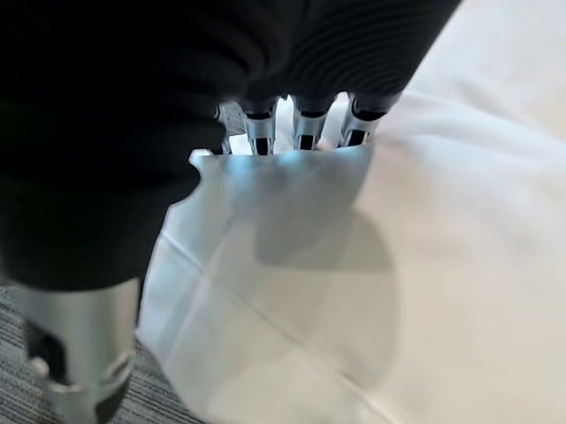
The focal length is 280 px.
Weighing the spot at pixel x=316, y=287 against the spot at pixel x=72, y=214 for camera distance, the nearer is the spot at pixel x=72, y=214.
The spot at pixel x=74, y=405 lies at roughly 9 cm from the camera.
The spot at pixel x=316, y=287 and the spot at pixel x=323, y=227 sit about 3 cm from each other.
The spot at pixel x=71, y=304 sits 7 cm from the camera.
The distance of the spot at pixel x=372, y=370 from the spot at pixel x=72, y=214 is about 14 cm.
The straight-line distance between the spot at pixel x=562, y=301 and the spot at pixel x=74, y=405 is 22 cm.
